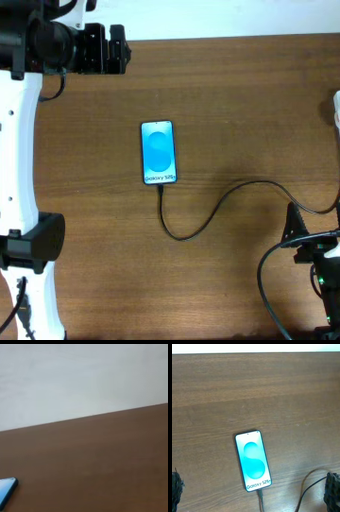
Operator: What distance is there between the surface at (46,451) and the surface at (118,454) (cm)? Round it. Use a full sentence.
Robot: The surface at (46,451) and the surface at (118,454) sit about 17cm from each other.
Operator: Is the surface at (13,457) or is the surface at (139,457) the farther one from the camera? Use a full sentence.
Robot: Comparing the surface at (13,457) with the surface at (139,457), the object at greater depth is the surface at (13,457).
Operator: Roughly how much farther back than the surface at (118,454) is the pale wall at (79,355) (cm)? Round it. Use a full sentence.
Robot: The front-to-back separation from the surface at (118,454) back to the pale wall at (79,355) is 13cm.
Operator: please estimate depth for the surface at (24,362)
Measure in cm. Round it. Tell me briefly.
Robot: The depth of the surface at (24,362) is 62cm.
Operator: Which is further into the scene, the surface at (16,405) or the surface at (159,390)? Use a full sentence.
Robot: Of the surface at (16,405) and the surface at (159,390), the more remote from the camera is the surface at (16,405).
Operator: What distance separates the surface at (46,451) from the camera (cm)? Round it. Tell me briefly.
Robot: The surface at (46,451) lies at roughly 55cm from the camera.
